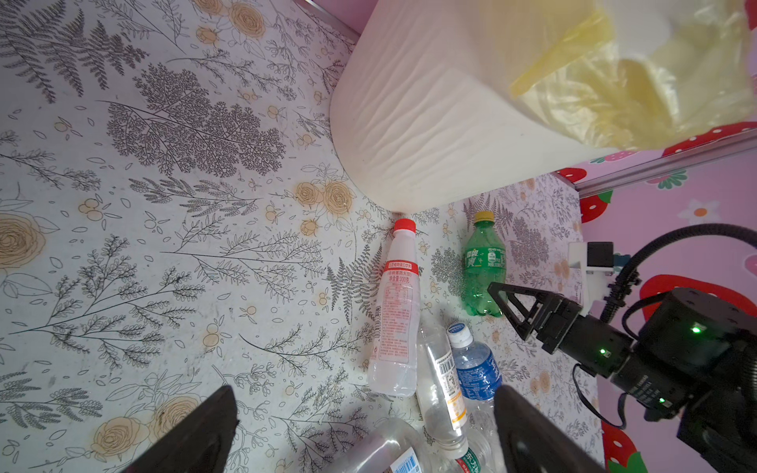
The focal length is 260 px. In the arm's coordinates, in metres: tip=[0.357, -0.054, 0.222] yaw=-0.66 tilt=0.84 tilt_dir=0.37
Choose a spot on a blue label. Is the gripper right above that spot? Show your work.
Blue label: at (482, 378)
Going straight down, the gripper lands at: (260, 345)
Offset right in the image ≈ 0.275 m
Offset up in the image ≈ -0.050 m
Image right, in the arm's axes = (cos(yaw), sin(yaw)) = (cos(-0.66), sin(-0.66)) = (0.790, -0.613)
Image up, in the arm's axes = (-sin(yaw), cos(yaw)) = (0.613, 0.790)
Move = offset right × image right + offset up × image up = 0.275 × (0.790, -0.613) + (-0.050) × (0.613, 0.790) = (0.187, -0.208) m
Target = tip + move = (0.357, -0.054) + (0.187, -0.208) = (0.544, -0.262) m
Length of the move = √(0.187² + (-0.208)²) = 0.280 m
Lined up (within 0.02 m)? 0.280 ≥ 0.02, so no
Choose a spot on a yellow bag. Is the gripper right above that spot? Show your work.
Yellow bag: at (640, 102)
Going straight down, the gripper lands at: (260, 345)
Offset right in the image ≈ 0.142 m
Offset up in the image ≈ 0.135 m
Image right, in the arm's axes = (cos(yaw), sin(yaw)) = (cos(-0.66), sin(-0.66)) = (0.790, -0.613)
Image up, in the arm's axes = (-sin(yaw), cos(yaw)) = (0.613, 0.790)
Move = offset right × image right + offset up × image up = 0.142 × (0.790, -0.613) + 0.135 × (0.613, 0.790) = (0.195, 0.020) m
Target = tip + move = (0.357, -0.054) + (0.195, 0.020) = (0.552, -0.034) m
Length of the move = √(0.195² + 0.020²) = 0.196 m
Lined up (within 0.02 m)? 0.196 ≥ 0.02, so no
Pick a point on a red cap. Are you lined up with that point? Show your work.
Red cap: at (403, 224)
Going straight down, the gripper lands at: (260, 345)
Offset right in the image ≈ 0.167 m
Offset up in the image ≈ 0.142 m
Image right, in the arm's axes = (cos(yaw), sin(yaw)) = (cos(-0.66), sin(-0.66)) = (0.790, -0.613)
Image up, in the arm's axes = (-sin(yaw), cos(yaw)) = (0.613, 0.790)
Move = offset right × image right + offset up × image up = 0.167 × (0.790, -0.613) + 0.142 × (0.613, 0.790) = (0.219, 0.010) m
Target = tip + move = (0.357, -0.054) + (0.219, 0.010) = (0.576, -0.044) m
Length of the move = √(0.219² + 0.010²) = 0.219 m
Lined up (within 0.02 m)? 0.219 ≥ 0.02, so no
